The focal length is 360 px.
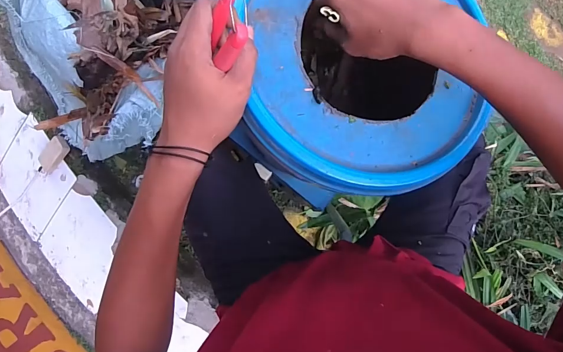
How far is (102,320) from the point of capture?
0.327m

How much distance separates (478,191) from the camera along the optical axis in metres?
0.588

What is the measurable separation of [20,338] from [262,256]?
0.796 m

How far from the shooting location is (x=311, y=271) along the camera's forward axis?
454 mm

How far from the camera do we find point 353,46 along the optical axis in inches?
12.18

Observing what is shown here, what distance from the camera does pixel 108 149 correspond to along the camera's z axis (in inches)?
25.04

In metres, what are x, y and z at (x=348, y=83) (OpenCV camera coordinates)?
(0.121, -0.166, 0.636)

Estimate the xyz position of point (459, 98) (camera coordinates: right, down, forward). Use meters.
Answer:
(0.197, -0.084, 0.361)

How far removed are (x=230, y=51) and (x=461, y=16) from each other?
0.189 metres

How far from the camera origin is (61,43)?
0.545 m

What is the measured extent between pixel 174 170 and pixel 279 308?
191mm

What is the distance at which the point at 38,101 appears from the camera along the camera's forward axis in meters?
1.007

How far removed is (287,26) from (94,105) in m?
0.435

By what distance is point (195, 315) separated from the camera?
946 mm

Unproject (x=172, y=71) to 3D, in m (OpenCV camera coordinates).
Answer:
(-0.097, -0.089, 0.298)

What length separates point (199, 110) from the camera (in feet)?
0.971
